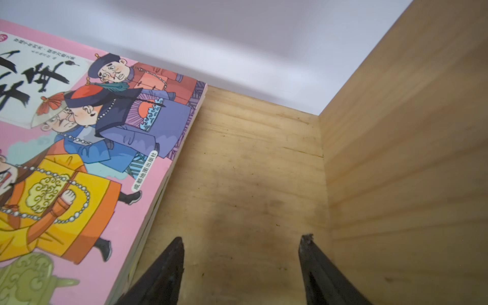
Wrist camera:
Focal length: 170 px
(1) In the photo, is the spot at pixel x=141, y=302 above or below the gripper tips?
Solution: Below
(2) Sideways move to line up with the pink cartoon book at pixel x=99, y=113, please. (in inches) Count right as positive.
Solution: -4.4
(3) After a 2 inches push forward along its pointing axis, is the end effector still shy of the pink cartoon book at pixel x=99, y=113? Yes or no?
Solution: Yes
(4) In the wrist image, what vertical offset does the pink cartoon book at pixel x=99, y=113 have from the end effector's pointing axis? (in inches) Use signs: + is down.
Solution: -2.0
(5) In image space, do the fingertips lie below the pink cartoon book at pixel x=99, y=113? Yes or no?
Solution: Yes
